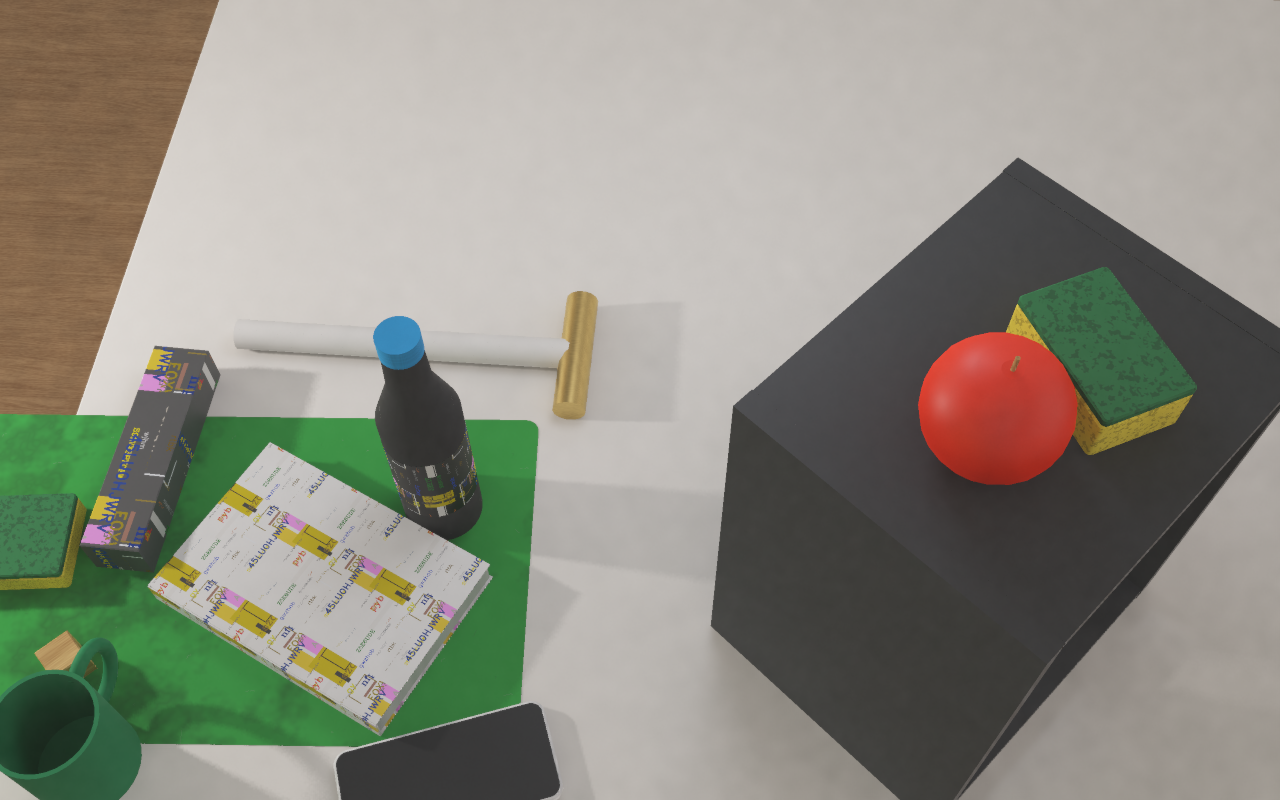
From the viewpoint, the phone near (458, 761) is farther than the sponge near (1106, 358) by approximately 225 mm.
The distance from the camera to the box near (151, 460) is 1018 mm.
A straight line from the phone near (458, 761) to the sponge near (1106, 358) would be 511 mm long.
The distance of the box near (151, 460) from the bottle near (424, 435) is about 258 mm.
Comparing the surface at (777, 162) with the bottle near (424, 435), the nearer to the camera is the bottle near (424, 435).
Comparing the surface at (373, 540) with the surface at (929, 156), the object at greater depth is the surface at (929, 156).
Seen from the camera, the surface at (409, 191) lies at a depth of 1210 mm.
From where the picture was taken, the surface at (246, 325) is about 1100 mm away.
